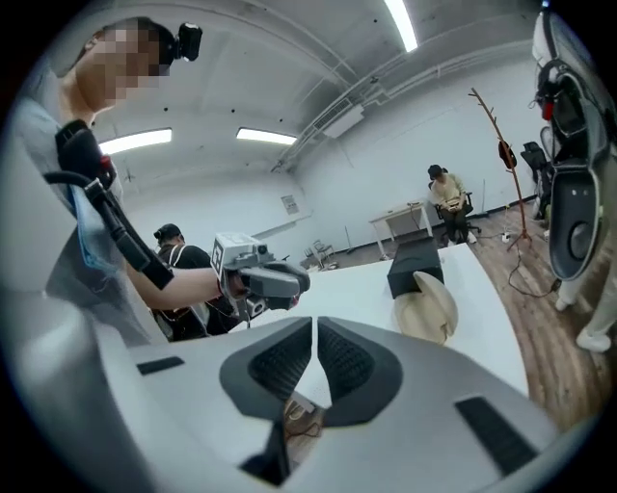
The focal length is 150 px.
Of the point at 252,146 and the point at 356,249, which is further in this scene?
the point at 356,249

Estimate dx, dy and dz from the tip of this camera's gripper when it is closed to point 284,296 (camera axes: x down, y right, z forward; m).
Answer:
(0.015, -0.029, 0.076)

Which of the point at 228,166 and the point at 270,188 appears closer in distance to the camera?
the point at 228,166

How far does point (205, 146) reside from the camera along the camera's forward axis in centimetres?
188.3

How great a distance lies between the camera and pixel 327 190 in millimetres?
3669

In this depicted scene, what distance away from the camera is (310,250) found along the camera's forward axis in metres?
3.906

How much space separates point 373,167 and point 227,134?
115.07 inches

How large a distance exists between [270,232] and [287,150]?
75.19 inches

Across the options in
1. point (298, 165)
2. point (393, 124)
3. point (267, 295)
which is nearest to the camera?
point (267, 295)

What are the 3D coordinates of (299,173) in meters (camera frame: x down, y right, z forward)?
(-2.077, -0.381, 4.024)

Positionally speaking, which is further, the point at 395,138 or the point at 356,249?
the point at 356,249

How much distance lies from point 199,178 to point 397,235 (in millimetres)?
4335

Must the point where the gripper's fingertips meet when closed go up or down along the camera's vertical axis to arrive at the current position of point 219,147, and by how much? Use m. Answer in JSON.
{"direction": "up", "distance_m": 1.796}

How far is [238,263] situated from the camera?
222mm

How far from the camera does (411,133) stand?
2096 mm

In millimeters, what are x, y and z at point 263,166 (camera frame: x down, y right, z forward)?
(-1916, -1188, 3215)

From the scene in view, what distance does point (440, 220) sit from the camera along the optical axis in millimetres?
2313

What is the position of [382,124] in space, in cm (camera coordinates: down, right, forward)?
(-248.6, 144.7, 234.5)

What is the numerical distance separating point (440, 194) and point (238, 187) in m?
3.667

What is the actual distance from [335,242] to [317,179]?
5.839ft

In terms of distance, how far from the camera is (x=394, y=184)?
2668 millimetres

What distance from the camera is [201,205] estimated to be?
89.60 inches

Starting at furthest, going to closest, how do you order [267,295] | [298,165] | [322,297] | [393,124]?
[298,165] → [393,124] → [322,297] → [267,295]

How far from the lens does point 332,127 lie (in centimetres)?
242.7

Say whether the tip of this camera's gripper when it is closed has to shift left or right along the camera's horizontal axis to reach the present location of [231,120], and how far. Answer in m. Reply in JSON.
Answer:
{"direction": "left", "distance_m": 1.281}

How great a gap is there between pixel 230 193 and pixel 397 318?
332.9 centimetres

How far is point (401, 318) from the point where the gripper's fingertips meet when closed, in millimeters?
292
